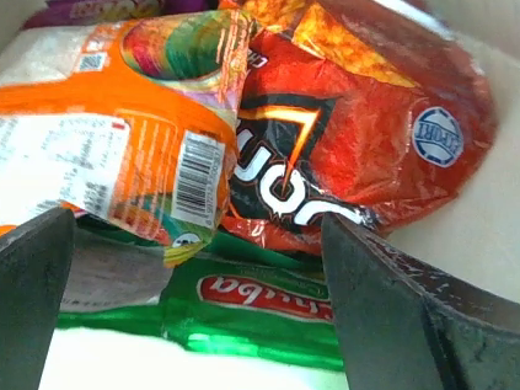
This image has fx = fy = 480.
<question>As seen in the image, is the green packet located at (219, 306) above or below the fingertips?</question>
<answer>below</answer>
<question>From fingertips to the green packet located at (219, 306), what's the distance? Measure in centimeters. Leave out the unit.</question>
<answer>6.6</answer>
